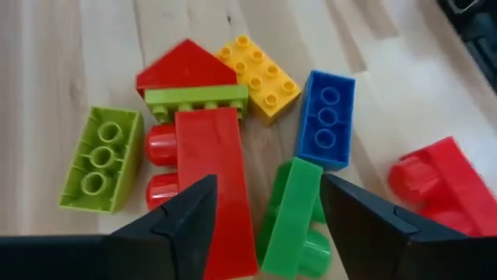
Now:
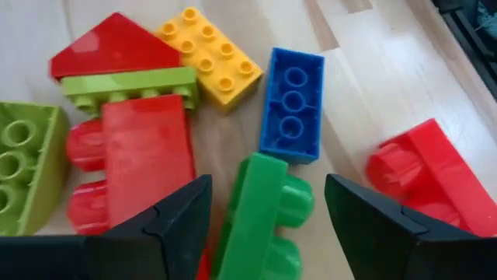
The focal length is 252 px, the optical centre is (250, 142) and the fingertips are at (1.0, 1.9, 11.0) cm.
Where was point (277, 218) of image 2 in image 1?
[312, 215]
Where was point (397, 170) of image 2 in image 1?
[417, 180]
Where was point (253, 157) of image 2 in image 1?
[294, 161]
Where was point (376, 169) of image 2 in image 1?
[397, 177]
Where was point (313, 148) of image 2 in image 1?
[343, 157]
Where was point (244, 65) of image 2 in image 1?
[287, 85]
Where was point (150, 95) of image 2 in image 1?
[210, 106]
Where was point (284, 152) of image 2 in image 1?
[318, 159]
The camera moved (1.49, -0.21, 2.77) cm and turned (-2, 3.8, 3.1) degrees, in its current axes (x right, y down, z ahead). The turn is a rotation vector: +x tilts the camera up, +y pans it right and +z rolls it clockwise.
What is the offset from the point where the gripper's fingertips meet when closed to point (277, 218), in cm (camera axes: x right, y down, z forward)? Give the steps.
Same point in image 1: (312, 215)
Lens distortion: small
Without the rotation = (312, 215) rotated by (2, -3.8, -3.1) degrees = (298, 202)
Disparity in x = 298 - 277 = 21 px
Pixels from centre = 298 - 250 = 48 px
Depth = (focal length · move right - pixels from centre · move ahead) / disparity = (252 · 1.49 - 48 · 2.77) / 21 = (375.48 - 132.96) / 21 = 242.52 / 21 = 11.5 cm
Right of the camera = (x - centre x) · depth / focal length = (277 - 250) · 11.5 / 252 = 1.2 cm
Down from the camera = (y - centre y) · depth / focal length = (218 - 142) · 11.5 / 252 = 3.5 cm
Offset = (right, down, depth) - fingertips = (1.2, 3.5, 11.5) - (1.0, 1.9, 11.0) = (0.2, 1.6, 0.5) cm
Between the fingers? maybe
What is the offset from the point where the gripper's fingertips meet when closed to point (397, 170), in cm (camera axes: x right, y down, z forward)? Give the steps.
Same point in image 1: (417, 180)
Lens distortion: small
Without the rotation = (417, 180) rotated by (2, -3.8, -3.1) degrees = (395, 161)
Disparity in y = 161 - 170 = -9 px, too small to triangulate
Estimated depth ≈ 13.2 cm
Right of the camera = (x - centre x) · depth / focal length = (397 - 250) · 13.2 / 252 = 7.7 cm
Down from the camera = (y - centre y) · depth / focal length = (170 - 142) · 13.2 / 252 = 1.5 cm
Offset = (right, down, depth) - fingertips = (7.7, 1.5, 13.2) - (1.0, 1.9, 11.0) = (6.7, -0.4, 2.2) cm
Between the fingers? no
